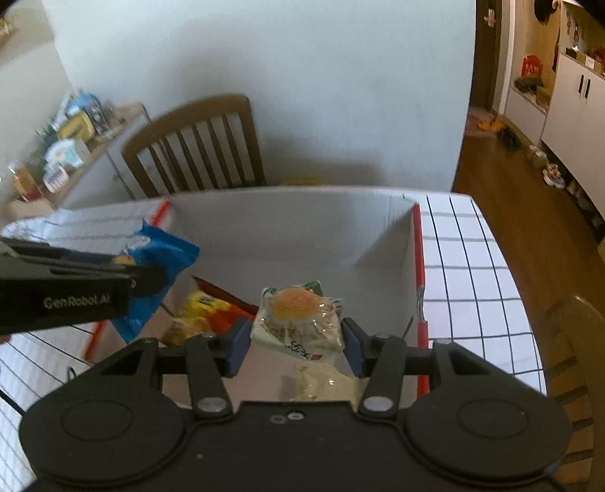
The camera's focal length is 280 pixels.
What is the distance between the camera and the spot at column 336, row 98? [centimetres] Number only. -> 87.8
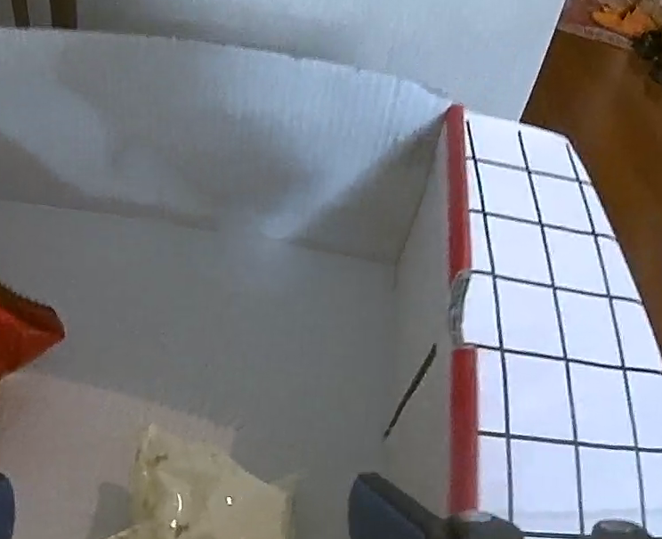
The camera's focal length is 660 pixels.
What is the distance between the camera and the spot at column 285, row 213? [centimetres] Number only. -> 32.2
